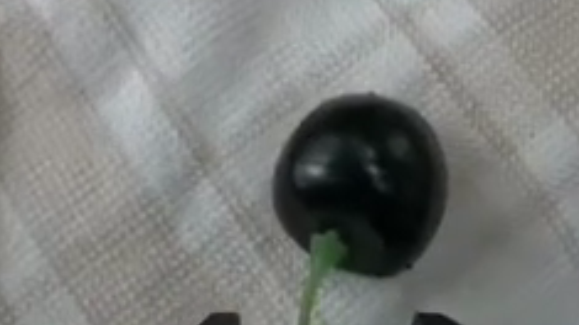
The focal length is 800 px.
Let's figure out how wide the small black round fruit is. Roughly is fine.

Looks like 1 inch.

